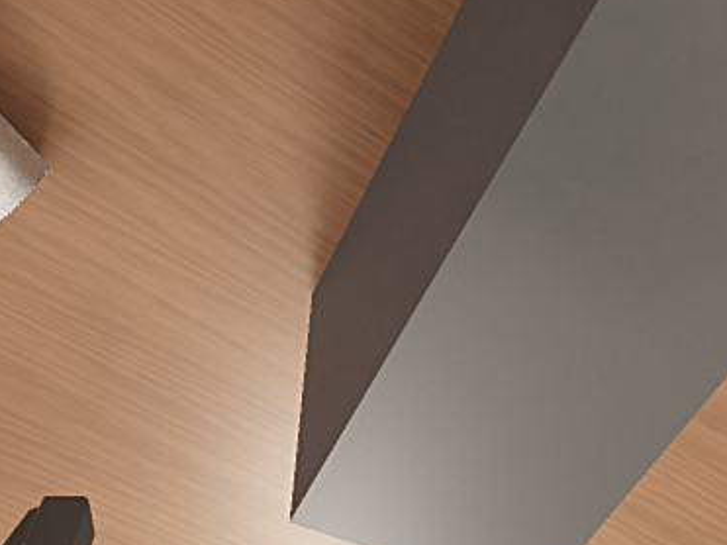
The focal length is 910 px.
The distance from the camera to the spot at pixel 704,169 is 0.14m.
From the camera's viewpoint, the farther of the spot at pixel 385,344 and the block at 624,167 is the spot at pixel 385,344.
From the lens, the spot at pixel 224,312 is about 0.25m away.
